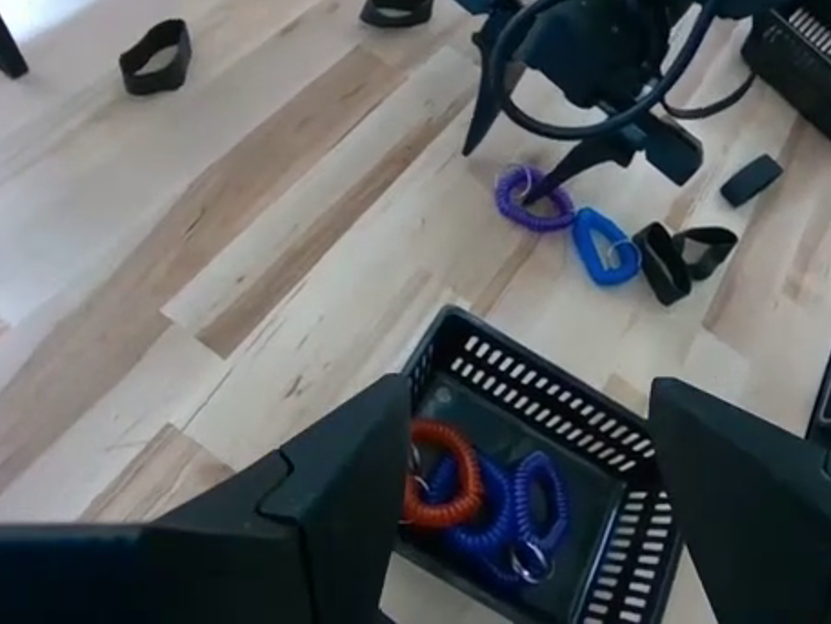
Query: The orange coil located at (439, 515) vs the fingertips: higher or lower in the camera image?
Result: lower
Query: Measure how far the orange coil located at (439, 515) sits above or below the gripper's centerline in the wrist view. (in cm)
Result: down 13.7
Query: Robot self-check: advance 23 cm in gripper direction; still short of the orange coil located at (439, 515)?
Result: no
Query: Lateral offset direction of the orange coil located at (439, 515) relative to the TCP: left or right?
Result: left
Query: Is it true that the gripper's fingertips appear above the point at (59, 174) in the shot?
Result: no
